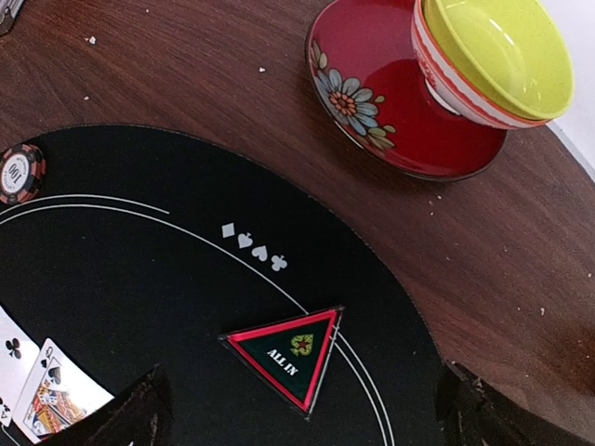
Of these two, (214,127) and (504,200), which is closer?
(214,127)

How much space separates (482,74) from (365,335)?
0.502ft

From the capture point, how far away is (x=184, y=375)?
153 millimetres

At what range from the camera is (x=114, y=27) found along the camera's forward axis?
7.08 inches

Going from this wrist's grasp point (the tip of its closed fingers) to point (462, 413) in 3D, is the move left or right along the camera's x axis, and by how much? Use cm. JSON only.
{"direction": "right", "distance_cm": 4.7}

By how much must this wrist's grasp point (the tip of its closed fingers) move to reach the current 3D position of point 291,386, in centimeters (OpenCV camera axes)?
(-0.7, 3.7, 6.6)

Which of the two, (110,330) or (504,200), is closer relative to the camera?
(110,330)

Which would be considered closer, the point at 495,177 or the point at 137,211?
the point at 137,211

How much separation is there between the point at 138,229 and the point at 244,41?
0.468 ft

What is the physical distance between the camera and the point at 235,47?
190 mm

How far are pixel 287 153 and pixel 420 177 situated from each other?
7.9cm

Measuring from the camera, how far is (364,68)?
196 mm

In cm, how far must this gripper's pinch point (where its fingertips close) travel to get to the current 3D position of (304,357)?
7.2

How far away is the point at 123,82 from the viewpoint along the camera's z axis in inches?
6.88

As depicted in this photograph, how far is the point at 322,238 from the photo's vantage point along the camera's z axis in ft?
0.578

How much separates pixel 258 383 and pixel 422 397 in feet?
0.342

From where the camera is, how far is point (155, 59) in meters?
0.181

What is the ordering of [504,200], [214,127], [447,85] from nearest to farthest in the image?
[447,85]
[214,127]
[504,200]

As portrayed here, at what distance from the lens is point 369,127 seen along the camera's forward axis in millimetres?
184

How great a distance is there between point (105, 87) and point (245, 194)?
0.127 meters

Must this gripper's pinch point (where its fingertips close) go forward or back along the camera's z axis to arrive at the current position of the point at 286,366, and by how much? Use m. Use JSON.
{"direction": "forward", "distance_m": 0.067}

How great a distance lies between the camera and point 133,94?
6.88 inches

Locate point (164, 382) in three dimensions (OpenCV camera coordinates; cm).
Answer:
(-4.5, 5.3, 8.8)

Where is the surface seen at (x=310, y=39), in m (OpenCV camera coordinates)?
(0.006, -0.114, 0.177)

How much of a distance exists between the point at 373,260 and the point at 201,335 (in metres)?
0.106

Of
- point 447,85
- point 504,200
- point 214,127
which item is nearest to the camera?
point 447,85

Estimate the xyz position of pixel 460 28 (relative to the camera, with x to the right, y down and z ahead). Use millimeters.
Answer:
(103, -125, 161)
